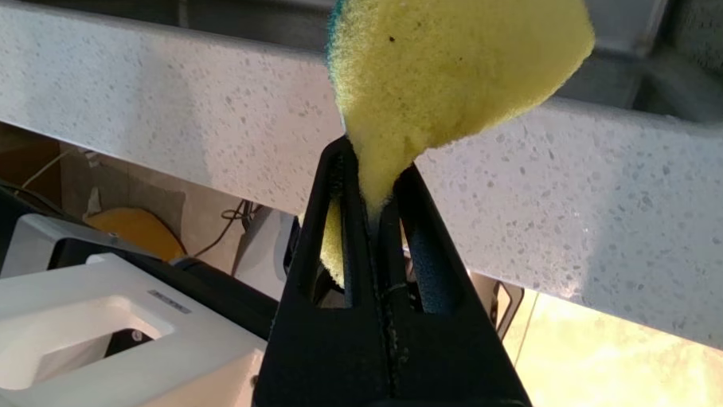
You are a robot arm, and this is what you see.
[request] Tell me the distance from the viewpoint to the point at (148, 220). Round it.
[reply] around 62 in
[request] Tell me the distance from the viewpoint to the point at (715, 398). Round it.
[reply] around 46 in
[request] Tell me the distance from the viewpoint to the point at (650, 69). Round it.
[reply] around 15 in
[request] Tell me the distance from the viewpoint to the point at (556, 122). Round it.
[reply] around 11 in
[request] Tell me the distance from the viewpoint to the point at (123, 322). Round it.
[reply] around 17 in
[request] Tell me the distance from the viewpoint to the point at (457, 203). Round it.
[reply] around 12 in
